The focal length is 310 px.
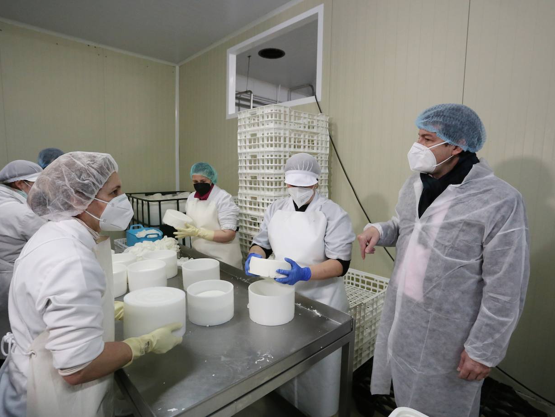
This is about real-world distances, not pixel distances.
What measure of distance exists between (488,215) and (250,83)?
4.81 m

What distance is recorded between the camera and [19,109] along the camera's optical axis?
10.2ft

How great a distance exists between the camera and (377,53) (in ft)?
7.17

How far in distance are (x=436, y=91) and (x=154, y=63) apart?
11.6 ft

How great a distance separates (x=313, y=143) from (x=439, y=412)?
180 centimetres

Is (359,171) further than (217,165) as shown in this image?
No

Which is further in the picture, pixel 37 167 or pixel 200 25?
pixel 200 25

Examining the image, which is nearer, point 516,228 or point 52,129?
point 516,228

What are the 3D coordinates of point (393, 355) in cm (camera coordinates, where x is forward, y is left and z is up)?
(129, -49, -62)

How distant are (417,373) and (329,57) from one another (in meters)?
2.26

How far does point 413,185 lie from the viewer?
1.31 metres

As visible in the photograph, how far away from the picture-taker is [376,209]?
2.28 meters

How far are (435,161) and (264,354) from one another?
0.93 meters

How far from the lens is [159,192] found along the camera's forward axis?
391 cm

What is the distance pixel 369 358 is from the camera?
193cm

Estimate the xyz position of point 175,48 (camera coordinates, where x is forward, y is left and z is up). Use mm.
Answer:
(3625, 1219, 1908)

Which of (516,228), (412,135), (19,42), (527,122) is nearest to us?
(516,228)

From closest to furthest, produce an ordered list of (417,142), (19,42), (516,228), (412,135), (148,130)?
(516,228) < (417,142) < (412,135) < (19,42) < (148,130)

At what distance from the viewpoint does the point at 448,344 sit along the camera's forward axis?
1.13 m

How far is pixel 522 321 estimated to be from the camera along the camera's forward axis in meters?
1.73

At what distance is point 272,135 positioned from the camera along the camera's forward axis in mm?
2107

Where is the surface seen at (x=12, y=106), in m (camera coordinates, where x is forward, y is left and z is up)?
(3.06, 2.67, 1.03)

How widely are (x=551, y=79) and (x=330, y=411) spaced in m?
2.01
